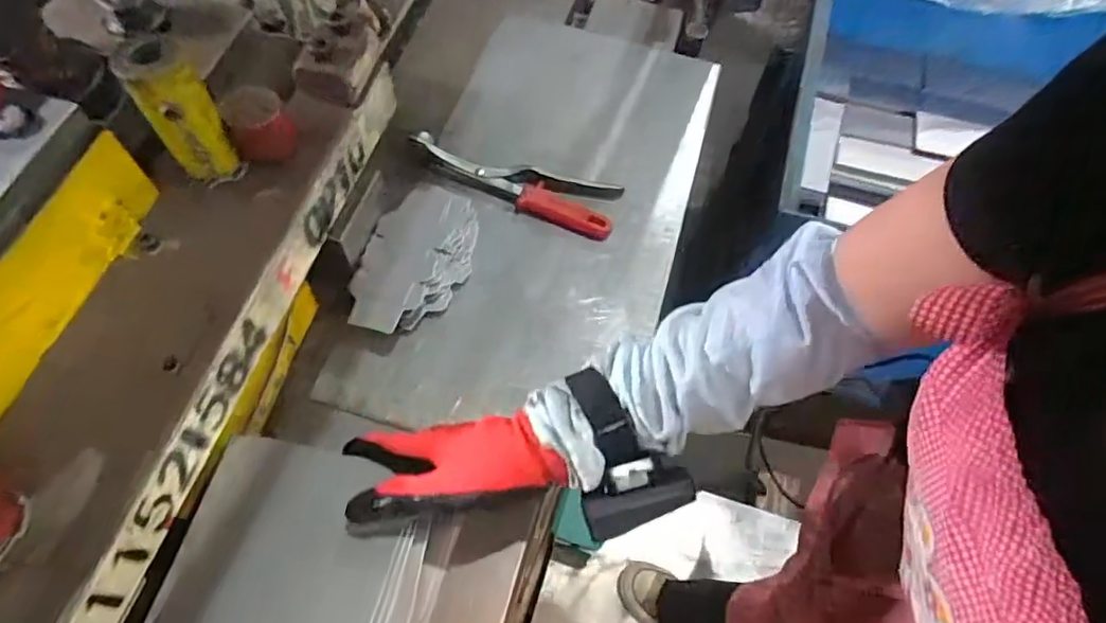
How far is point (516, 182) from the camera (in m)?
0.60
